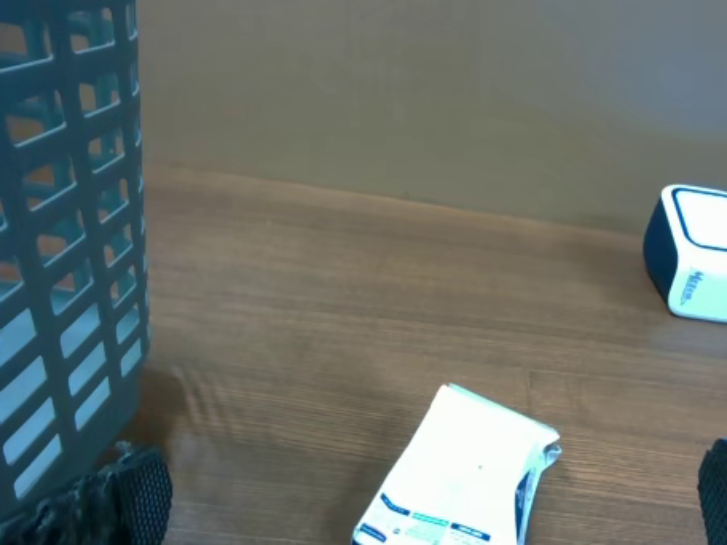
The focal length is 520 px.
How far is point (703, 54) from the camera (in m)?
0.516
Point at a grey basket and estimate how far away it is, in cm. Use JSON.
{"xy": [39, 301], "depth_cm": 18.8}
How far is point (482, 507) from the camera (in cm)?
25.5
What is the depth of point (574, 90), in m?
0.544
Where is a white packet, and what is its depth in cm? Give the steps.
Position in the image: (445, 518)
Opposite edges: (393, 465), (526, 524)
Size in the image = √((526 − 393)² + (524 − 465)²) = 145 px
True size ≈ 7.3 cm
Distance = focal length × true size / size in the image = 520 × 7.3 / 145 = 26.2 cm
